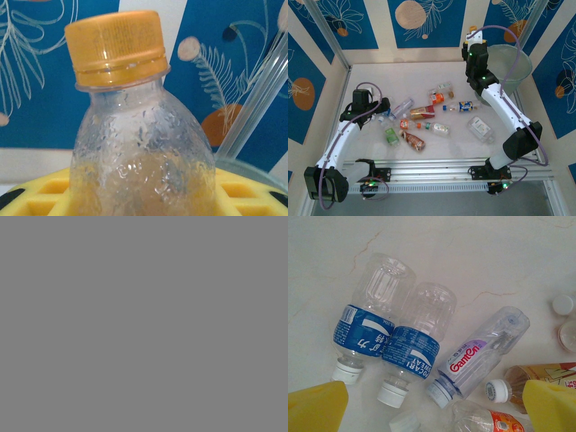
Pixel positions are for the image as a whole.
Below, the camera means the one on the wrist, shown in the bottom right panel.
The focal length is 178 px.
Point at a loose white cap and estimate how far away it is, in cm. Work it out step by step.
Position in the image: (562, 304)
Endpoints: (563, 295), (563, 315)
Apparent size = 315 - 295 = 20 px
Physical size ≈ 3.8 cm
Distance = focal length · physical size / apparent size = 178 · 3.8 / 20 = 33.8 cm
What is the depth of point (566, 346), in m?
0.308
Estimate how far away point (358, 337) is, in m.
0.193
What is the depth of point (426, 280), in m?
0.299
